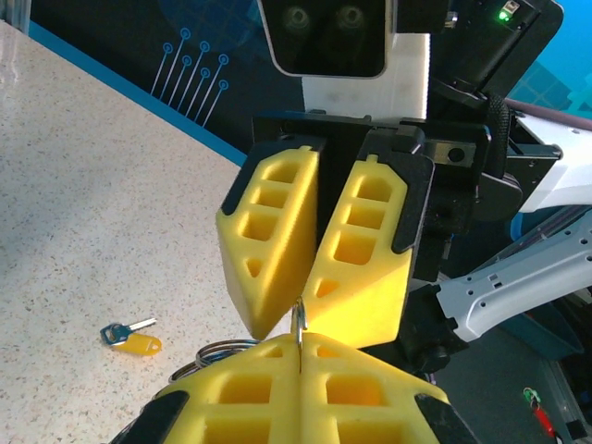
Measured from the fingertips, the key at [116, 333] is 33 centimetres away.
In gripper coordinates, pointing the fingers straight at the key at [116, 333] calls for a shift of 18 centimetres left and 19 centimetres down.
